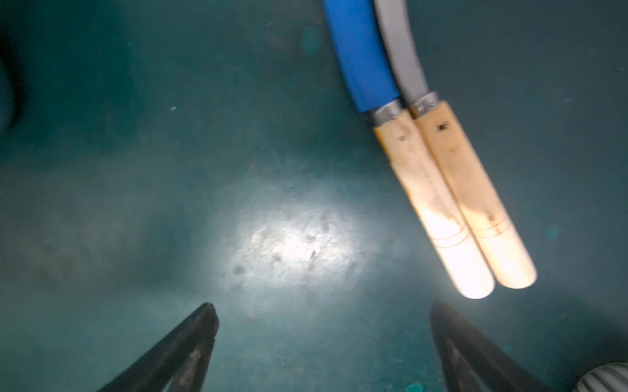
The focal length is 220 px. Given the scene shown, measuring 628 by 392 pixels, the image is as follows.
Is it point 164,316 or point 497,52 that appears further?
point 164,316

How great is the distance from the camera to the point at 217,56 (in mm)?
137

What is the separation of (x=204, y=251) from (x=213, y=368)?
0.360 ft

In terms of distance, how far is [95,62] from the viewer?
5.52 inches

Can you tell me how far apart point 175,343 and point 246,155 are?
0.344 ft

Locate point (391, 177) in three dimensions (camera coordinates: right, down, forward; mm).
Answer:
(52, -11, 151)

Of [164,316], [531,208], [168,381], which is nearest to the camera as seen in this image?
[168,381]

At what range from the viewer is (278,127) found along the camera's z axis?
0.15 m

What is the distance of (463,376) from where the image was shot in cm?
7.8

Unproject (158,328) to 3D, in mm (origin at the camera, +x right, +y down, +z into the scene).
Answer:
(-135, 108, 190)

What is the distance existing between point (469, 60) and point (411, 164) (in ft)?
0.23

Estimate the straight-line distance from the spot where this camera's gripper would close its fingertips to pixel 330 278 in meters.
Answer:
0.08

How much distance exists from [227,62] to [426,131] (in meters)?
0.13

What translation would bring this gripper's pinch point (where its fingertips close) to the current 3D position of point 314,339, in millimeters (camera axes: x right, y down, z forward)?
(-1, 65, 92)

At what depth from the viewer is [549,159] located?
14.6 cm

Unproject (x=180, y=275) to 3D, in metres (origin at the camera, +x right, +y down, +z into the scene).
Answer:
(-0.108, 0.061, 0.176)

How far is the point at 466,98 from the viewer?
5.45 inches

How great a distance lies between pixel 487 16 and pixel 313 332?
0.24m

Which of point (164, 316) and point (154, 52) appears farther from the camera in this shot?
point (164, 316)

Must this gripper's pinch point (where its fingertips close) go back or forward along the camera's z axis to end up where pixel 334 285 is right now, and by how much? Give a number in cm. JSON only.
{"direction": "forward", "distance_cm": 7.8}

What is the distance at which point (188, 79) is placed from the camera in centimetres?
14.1

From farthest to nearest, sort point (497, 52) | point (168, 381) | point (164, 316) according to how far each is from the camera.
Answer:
point (164, 316), point (497, 52), point (168, 381)

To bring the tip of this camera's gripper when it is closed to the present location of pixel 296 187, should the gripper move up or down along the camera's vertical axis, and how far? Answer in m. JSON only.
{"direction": "up", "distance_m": 0.055}

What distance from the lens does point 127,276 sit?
0.18 metres

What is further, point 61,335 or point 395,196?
point 61,335

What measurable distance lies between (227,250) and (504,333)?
9.13 inches

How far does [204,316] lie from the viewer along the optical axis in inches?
3.62
